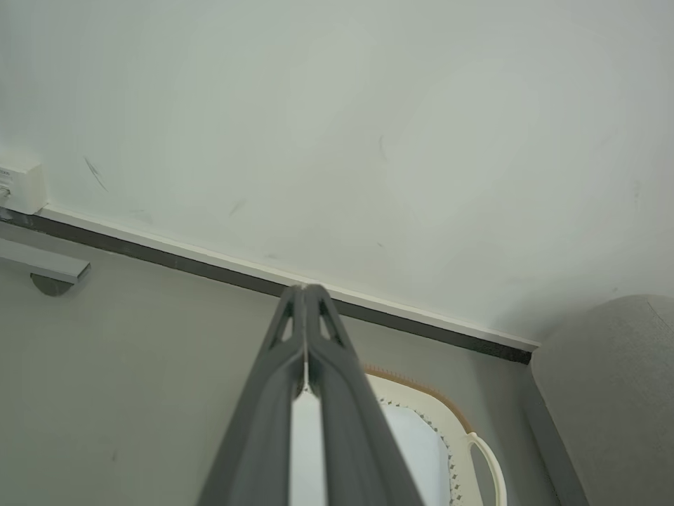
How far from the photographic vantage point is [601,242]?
664 millimetres

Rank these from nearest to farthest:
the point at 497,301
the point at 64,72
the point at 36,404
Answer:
the point at 36,404, the point at 64,72, the point at 497,301

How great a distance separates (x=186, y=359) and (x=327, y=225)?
1.128 feet

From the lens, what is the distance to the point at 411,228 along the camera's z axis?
645 millimetres

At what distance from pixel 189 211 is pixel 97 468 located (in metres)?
0.43

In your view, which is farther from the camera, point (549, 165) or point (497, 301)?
point (497, 301)

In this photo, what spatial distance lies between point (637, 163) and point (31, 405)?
975 millimetres

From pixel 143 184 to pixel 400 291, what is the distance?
54.4 cm

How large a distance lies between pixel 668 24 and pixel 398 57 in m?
0.35

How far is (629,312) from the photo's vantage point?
1.855ft

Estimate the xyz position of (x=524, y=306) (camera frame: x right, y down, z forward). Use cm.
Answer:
(39.1, 11.4, 75.6)

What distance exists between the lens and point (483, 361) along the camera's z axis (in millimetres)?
814

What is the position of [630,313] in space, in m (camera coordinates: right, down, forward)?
(0.454, 0.094, 0.562)

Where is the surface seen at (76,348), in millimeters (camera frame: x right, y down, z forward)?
(-416, 153, 493)

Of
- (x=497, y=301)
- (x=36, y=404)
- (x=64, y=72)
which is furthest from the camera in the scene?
(x=497, y=301)

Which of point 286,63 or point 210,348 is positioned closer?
point 286,63

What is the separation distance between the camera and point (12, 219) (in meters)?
0.58

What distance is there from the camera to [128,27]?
45.3 centimetres

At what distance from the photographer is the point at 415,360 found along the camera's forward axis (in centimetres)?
74.1

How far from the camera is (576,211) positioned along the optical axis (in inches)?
24.67

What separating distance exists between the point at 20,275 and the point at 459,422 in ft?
2.53

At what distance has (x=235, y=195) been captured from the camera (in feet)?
1.98

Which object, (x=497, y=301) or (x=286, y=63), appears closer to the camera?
(x=286, y=63)
